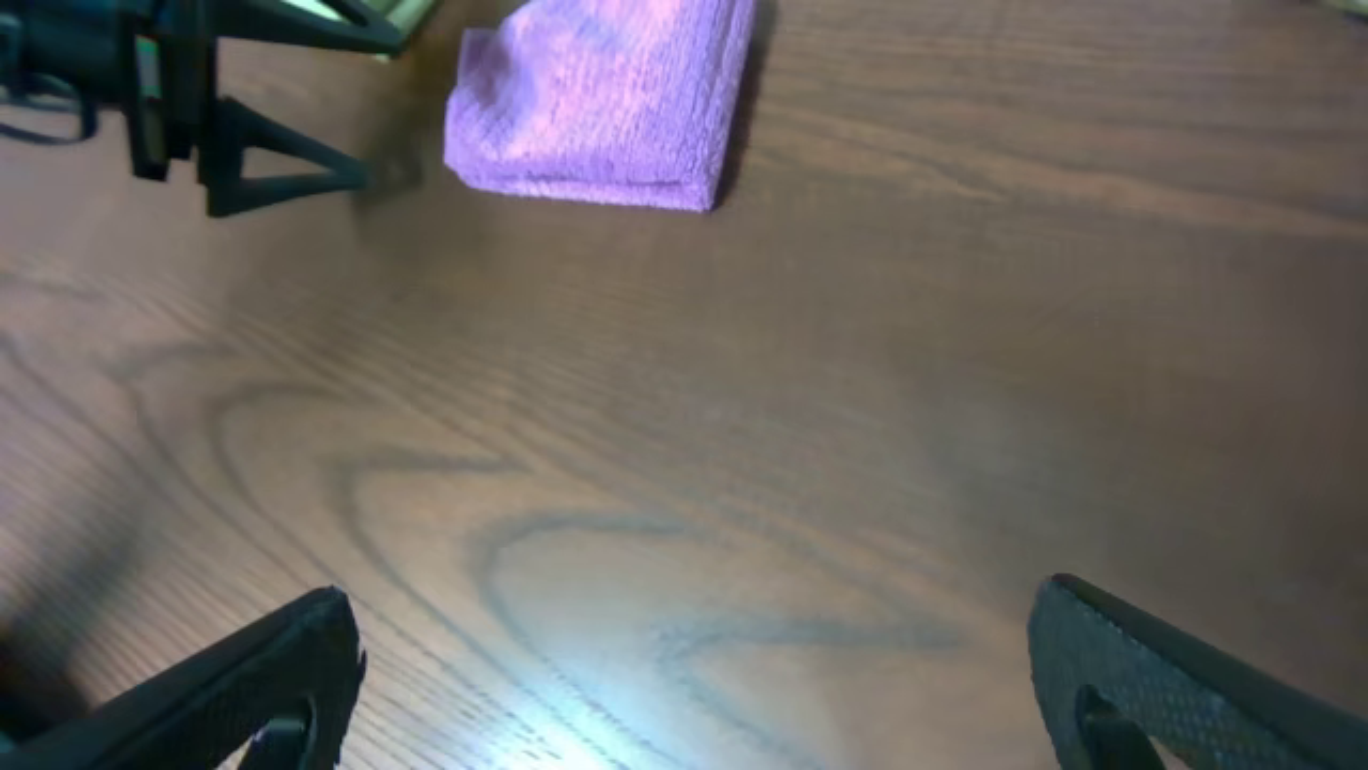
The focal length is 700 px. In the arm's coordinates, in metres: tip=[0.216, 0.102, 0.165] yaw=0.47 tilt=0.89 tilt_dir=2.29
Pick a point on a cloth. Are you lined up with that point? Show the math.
Cloth: at (591, 105)
Going straight down, the gripper lands at: (824, 674)
Offset right in the image ≈ -0.089 m
Offset up in the image ≈ 0.258 m
Image right, in the arm's axes = (cos(yaw), sin(yaw)) = (cos(0.47), sin(0.47)) = (0.892, 0.453)
Image up, in the arm's axes = (-sin(yaw), cos(yaw)) = (-0.453, 0.892)
Move = offset right × image right + offset up × image up = -0.089 × (0.892, 0.453) + 0.258 × (-0.453, 0.892) = (-0.196, 0.190) m
New position = tip + move = (0.216, 0.102) + (-0.196, 0.190) = (0.020, 0.292) m
Distance to move = √((-0.196)² + 0.190²) = 0.273 m
Lined up (within 0.02 m)? 0.273 ≥ 0.02, so no
